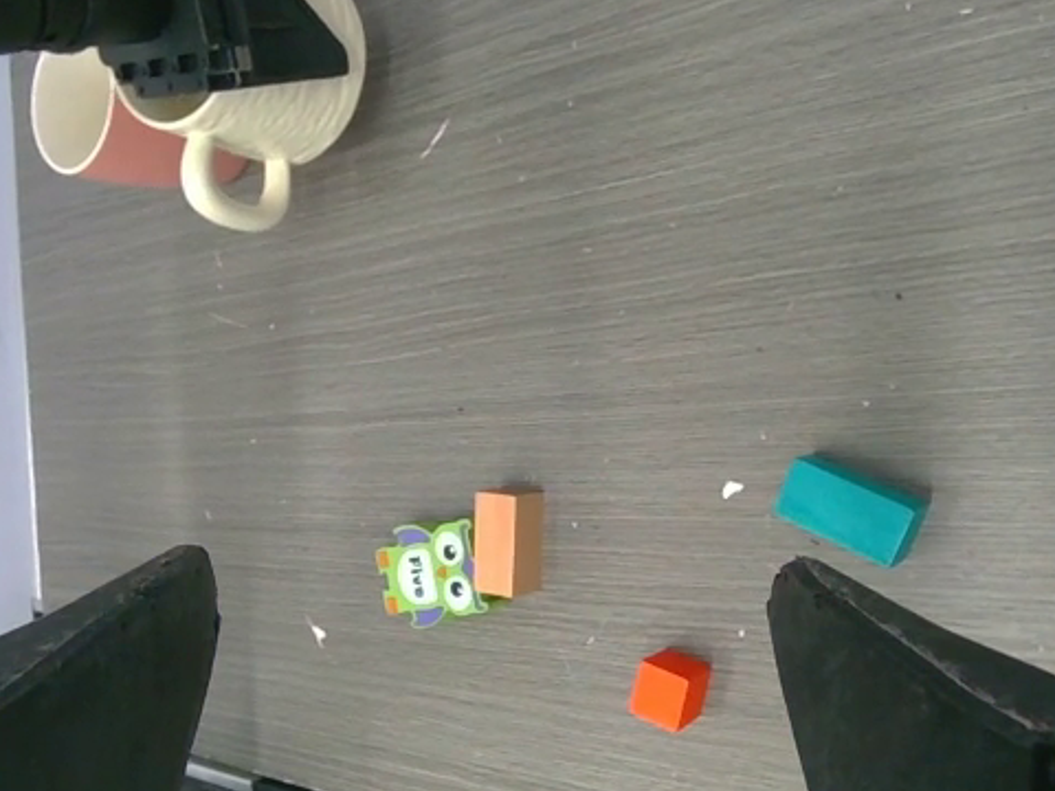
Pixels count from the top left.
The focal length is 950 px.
**Question:** how far away is the handle from the camera in this shot
**Answer:** 478 mm.

**Question:** how far away is the teal block from the camera in this shot
**Answer:** 363 mm.

**Question:** Determine whether the teal block is narrower than 60 mm. (yes/no)
**Answer:** Yes.

**Question:** What's your best estimate of how long the teal block is?
**Answer:** 51 mm.

